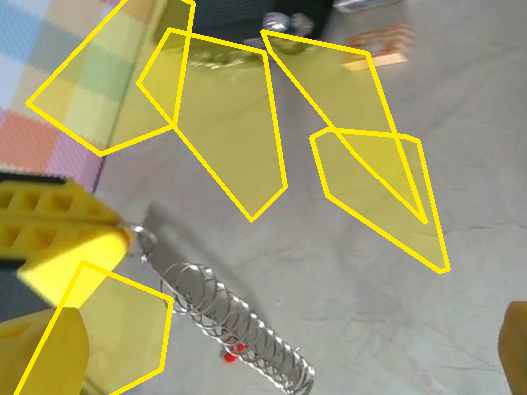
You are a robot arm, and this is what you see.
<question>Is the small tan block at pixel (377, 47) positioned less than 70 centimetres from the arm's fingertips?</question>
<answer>yes</answer>
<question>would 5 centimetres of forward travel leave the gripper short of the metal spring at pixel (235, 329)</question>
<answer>yes</answer>
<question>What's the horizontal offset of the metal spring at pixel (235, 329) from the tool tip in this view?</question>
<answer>left 2.6 centimetres</answer>
